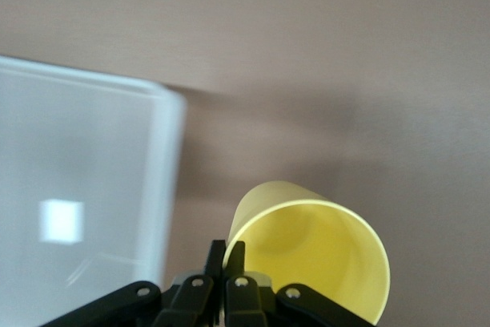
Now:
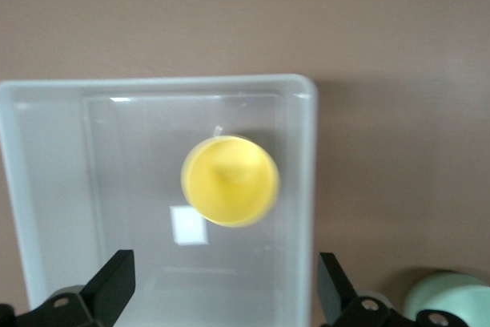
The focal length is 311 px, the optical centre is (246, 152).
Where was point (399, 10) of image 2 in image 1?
[318, 34]
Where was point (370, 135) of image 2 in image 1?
[270, 159]
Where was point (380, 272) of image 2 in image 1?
hidden
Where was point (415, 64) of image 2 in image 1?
[326, 94]
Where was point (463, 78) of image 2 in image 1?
[373, 118]
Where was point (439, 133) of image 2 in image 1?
[342, 170]
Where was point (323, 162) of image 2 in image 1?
[217, 178]
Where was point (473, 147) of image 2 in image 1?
[374, 190]
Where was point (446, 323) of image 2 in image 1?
on the gripper
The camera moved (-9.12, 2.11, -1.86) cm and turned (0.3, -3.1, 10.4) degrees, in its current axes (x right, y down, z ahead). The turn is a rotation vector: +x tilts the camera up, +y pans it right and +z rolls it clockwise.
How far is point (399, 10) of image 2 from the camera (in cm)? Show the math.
Same point in image 1: (318, 34)
Lens distortion: small
Without the rotation = (318, 34) rotated by (-0.3, 3.1, -10.4) degrees = (313, 22)
Disparity in x = 313 - 399 = -86 px
Pixels from centre = 313 - 246 = 67 px
Depth = (focal length * move right - pixels from centre * move ahead) / disparity = (311 * (-9.12) - 67 * (-1.86)) / (-86) = (-2836.32 - (-124.62)) / (-86) = -2711.7 / (-86) = 31.5 cm
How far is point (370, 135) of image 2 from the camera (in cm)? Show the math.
Same point in image 1: (270, 159)
Lens distortion: small
Without the rotation = (270, 159) rotated by (-0.3, 3.1, -10.4) degrees = (288, 155)
Disparity in x = 288 - 370 = -82 px
Pixels from centre = 288 - 246 = 42 px
Depth = (focal length * move right - pixels from centre * move ahead) / disparity = (311 * (-9.12) - 42 * (-1.86)) / (-82) = (-2836.32 - (-78.12)) / (-82) = -2758.2 / (-82) = 33.6 cm
